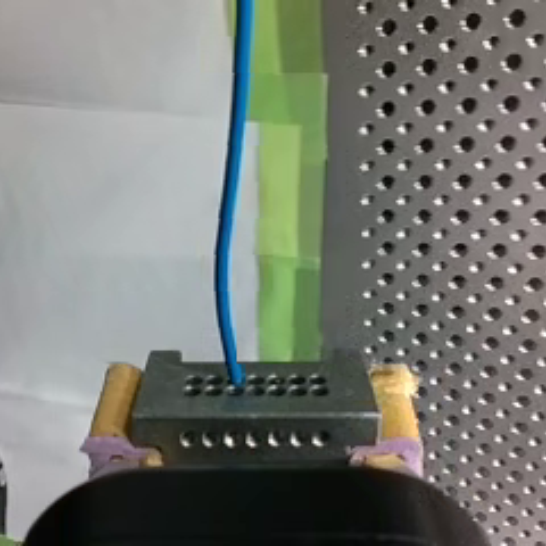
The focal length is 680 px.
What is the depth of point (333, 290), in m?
0.419
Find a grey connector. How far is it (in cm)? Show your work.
Position in the image: (253, 403)
Edges: (133, 408), (376, 408)
Apparent span = 376 − 133 = 243 px
Real span ≈ 4.1 cm
Distance = focal length × real span ÷ apparent span = 680 × 4.1 ÷ 243 = 11.5 cm
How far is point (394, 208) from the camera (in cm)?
38.3
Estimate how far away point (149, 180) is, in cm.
42.7
